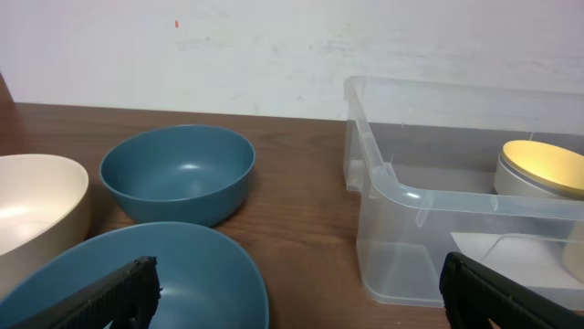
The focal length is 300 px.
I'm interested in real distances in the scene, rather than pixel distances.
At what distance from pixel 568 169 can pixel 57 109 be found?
86.6 cm

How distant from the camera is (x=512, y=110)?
0.421 meters

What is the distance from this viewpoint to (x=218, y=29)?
527 millimetres

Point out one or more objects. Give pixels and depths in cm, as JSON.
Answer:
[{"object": "cream bowl", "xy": [36, 210], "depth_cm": 33.1}, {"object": "blue bowl", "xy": [178, 174], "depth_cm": 40.4}]

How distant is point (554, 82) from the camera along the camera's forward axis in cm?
56.7

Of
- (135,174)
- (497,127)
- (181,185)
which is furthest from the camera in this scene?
(497,127)

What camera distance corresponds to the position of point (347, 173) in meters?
0.418

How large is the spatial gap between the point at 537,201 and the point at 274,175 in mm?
307

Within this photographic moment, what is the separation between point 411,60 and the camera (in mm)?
552

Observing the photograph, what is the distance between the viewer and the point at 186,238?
0.822 feet

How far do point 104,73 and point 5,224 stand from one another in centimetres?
35.5

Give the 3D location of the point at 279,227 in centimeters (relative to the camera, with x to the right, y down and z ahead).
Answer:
(-1.7, 7.2, 34.5)

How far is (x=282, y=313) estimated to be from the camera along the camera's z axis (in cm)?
25.5

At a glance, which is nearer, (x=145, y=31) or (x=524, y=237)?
(x=524, y=237)

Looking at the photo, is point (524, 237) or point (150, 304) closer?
point (150, 304)

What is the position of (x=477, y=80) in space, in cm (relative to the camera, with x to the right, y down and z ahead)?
(35.5, -16.3, 56.9)

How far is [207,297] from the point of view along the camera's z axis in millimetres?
249

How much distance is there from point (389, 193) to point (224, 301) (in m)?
0.157
